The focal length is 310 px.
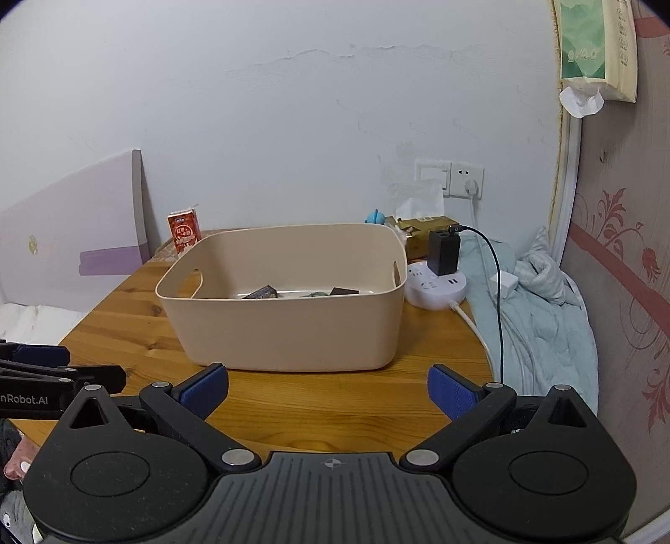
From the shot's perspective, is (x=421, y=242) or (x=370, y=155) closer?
(x=421, y=242)

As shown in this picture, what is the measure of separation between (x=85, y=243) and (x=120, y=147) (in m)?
0.360

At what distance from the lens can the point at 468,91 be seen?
0.576 metres

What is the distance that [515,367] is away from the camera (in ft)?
1.582

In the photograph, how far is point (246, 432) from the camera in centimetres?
30.2

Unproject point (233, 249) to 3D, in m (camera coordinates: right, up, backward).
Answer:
(-0.166, 0.074, -0.496)

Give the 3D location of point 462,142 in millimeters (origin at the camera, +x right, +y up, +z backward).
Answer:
(311, 368, -649)

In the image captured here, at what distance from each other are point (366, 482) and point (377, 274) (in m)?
0.446

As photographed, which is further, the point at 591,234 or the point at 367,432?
the point at 591,234

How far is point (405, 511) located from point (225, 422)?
0.317m

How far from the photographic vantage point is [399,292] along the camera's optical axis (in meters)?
0.303

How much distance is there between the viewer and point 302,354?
343 millimetres

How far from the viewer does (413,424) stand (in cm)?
30.1

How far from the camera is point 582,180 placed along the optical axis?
0.554 metres

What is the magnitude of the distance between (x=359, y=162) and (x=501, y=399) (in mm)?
729

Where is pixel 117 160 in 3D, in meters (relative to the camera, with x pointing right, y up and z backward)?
(-0.664, 0.409, -0.724)

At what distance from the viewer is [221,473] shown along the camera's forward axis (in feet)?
0.178

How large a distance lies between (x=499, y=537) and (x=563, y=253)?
89.7cm

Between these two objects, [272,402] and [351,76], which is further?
[351,76]

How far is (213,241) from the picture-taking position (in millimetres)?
478

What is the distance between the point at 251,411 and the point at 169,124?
2.642ft

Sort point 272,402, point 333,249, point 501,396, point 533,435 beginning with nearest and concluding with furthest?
point 533,435 → point 501,396 → point 272,402 → point 333,249

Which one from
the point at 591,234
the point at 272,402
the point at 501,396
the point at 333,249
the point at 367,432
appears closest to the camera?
the point at 501,396
